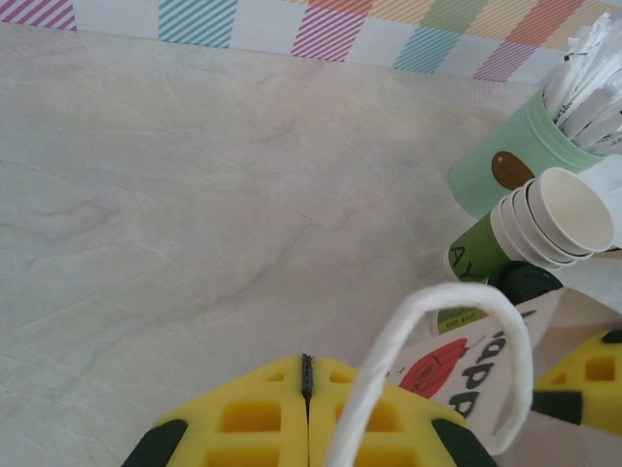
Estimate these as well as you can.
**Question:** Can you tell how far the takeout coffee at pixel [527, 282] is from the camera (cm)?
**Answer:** 33.5 cm

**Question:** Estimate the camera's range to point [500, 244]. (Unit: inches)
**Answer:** 14.9 in

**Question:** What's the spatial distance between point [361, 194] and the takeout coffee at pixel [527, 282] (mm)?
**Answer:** 211 mm

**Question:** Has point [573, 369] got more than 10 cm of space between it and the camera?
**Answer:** Yes

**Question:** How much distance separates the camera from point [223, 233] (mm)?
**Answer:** 389 mm

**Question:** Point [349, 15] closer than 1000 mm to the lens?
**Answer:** Yes

